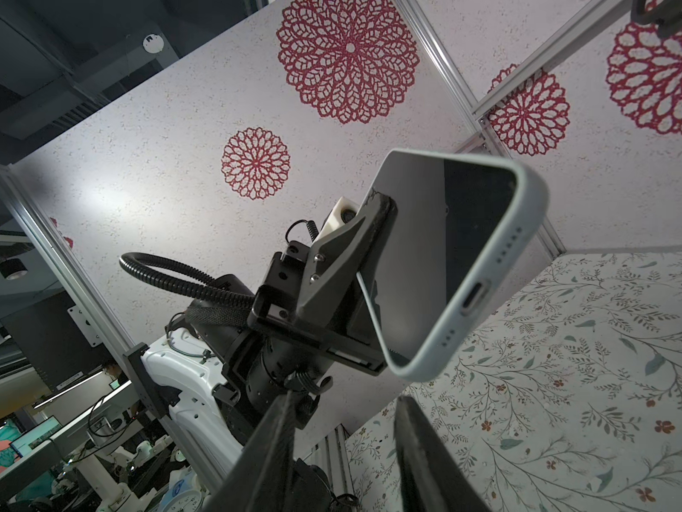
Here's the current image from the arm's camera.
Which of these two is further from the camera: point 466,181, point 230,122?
point 230,122

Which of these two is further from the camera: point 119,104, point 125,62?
point 125,62

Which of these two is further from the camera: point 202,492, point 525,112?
point 202,492

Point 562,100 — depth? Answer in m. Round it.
approximately 0.57 m

